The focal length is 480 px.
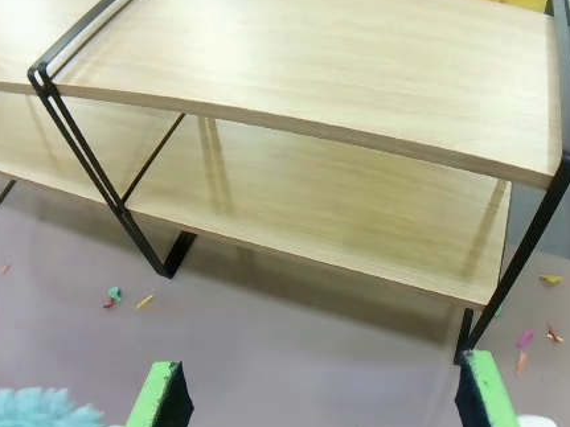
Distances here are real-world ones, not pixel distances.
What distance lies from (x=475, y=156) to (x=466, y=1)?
0.619 ft

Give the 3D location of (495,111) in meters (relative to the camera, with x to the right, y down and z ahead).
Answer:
(0.141, -0.070, 0.298)

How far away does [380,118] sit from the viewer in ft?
1.00

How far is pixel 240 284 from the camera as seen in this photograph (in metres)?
0.63

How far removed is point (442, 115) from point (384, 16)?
12.6cm

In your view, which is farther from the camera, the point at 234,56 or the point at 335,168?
the point at 335,168

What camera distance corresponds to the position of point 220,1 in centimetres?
41.4

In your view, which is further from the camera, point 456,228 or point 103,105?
point 103,105

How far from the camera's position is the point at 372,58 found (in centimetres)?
34.0

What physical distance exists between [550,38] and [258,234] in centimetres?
33.1

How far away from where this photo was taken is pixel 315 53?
0.35m

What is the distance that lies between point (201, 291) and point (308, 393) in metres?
0.20

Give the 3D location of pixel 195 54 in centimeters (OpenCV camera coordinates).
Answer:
(-7.3, -12.7, 36.7)

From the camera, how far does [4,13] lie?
0.50m

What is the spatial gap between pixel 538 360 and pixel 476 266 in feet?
0.68

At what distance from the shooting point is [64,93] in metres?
0.38

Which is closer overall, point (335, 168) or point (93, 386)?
point (335, 168)

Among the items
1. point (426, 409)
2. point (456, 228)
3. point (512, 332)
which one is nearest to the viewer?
point (456, 228)

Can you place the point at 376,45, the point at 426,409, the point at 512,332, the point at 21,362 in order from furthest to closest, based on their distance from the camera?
the point at 21,362 → the point at 512,332 → the point at 426,409 → the point at 376,45

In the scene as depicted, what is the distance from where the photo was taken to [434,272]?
1.410 ft

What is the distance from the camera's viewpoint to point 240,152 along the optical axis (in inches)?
21.63

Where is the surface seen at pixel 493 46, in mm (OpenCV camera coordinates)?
(164, -134, 340)

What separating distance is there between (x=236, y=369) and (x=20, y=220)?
48.0 cm
